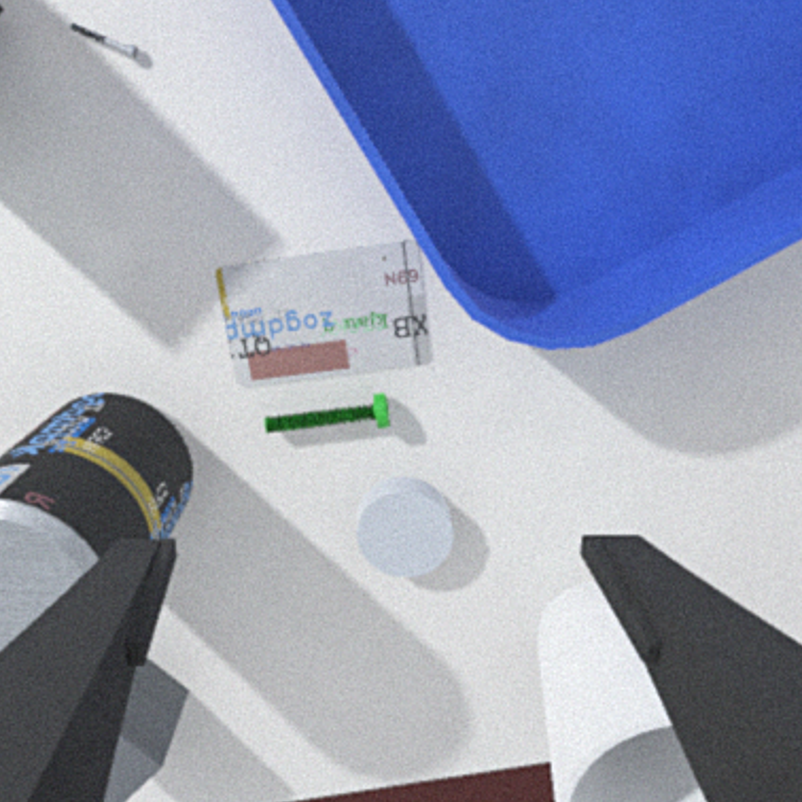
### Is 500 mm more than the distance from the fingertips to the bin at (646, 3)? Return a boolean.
True

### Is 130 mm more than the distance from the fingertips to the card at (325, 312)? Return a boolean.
False

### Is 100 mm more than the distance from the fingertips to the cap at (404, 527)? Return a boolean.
False

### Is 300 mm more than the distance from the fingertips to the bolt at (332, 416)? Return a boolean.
True

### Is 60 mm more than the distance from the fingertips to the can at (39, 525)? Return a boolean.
False

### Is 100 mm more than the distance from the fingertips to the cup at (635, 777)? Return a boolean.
False

